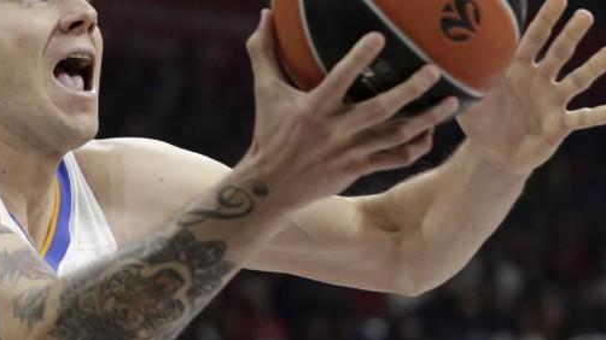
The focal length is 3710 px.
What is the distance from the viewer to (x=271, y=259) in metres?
7.60

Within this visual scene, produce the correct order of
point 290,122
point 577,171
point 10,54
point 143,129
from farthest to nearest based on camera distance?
point 577,171 → point 143,129 → point 10,54 → point 290,122

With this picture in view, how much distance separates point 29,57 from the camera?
645 cm

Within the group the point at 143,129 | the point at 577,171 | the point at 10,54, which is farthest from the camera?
the point at 577,171

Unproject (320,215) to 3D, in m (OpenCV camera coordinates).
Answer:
(0.04, 0.09, 7.46)

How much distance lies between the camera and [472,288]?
2742 centimetres

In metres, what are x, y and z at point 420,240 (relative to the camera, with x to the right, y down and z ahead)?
(0.23, 0.14, 7.39)

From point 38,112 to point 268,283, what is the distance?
19085 millimetres

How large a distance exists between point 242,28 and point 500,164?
2470 cm

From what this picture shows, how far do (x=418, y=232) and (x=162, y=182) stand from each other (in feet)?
1.72

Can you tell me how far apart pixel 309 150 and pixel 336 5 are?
47cm

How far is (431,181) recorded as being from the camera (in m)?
7.38

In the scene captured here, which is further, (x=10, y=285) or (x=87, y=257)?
(x=87, y=257)

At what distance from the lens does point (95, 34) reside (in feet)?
21.7

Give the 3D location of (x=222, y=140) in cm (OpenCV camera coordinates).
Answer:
(-62, -23, 2870)

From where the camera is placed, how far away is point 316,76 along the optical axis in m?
5.29

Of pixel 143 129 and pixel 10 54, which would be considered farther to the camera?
pixel 143 129

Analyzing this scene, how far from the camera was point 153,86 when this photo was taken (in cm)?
2914

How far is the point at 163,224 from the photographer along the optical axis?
203 inches

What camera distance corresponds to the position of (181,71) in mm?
30056

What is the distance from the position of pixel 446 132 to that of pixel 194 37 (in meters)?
2.83

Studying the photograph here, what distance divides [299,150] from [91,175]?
2390mm

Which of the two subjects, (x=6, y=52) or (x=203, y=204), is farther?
(x=6, y=52)
